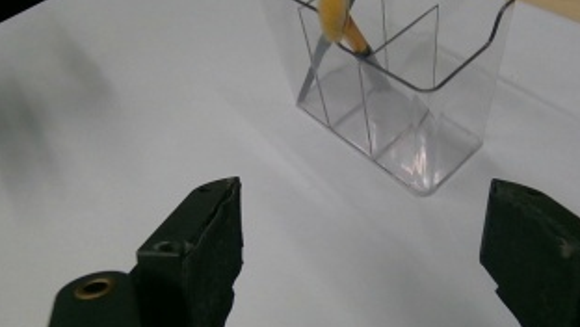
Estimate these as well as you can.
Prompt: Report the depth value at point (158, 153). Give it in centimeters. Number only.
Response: 31.0

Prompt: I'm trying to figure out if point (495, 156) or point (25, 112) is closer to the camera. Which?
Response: point (495, 156)

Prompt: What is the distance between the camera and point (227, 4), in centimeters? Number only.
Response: 40.9

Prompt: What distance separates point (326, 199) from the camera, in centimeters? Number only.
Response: 24.8

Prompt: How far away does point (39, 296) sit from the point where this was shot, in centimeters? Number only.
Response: 26.1

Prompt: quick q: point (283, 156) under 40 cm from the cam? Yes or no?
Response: Yes

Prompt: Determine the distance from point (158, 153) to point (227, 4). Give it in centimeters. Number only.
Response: 18.4

